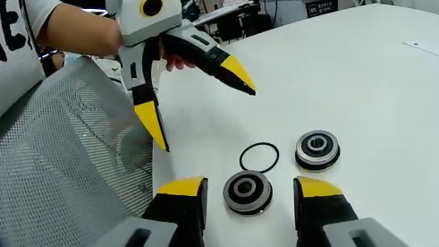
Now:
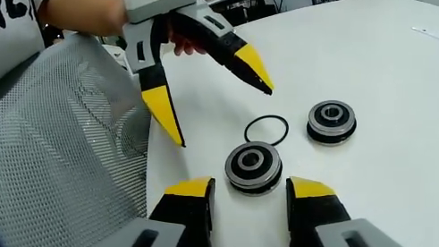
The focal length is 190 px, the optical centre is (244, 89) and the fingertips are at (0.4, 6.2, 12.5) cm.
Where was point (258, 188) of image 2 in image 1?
[253, 210]
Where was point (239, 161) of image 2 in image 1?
[235, 188]
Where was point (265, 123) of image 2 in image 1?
[257, 151]
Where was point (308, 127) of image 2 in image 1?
[296, 156]
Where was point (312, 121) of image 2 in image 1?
[299, 151]
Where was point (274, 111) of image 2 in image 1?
[265, 137]
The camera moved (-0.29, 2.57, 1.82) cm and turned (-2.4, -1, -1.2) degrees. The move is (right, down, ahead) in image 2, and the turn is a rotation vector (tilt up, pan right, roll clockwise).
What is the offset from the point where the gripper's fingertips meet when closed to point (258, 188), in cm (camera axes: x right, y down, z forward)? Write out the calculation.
Match in image 1: (253, 210)
Lens distortion: too large to triangulate
Estimated depth ≈ 11.8 cm
Right of the camera ≈ 1.0 cm
Down from the camera ≈ 6.8 cm
From the fingertips = (right, down, depth) - fingertips = (1.0, 6.8, 11.8) - (0.4, 6.2, 12.5) = (0.6, 0.6, -0.7) cm
Would closing now pinch that exact spot? yes
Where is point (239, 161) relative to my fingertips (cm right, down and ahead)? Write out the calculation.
Match in image 1: (235, 188)
Lens distortion: too large to triangulate
Estimated depth ≈ 13.3 cm
Right of the camera ≈ -0.4 cm
Down from the camera ≈ 5.3 cm
From the fingertips = (right, down, depth) - fingertips = (-0.4, 5.3, 13.3) - (0.4, 6.2, 12.5) = (-0.8, -0.9, 0.8) cm
Would closing now pinch that exact spot? maybe
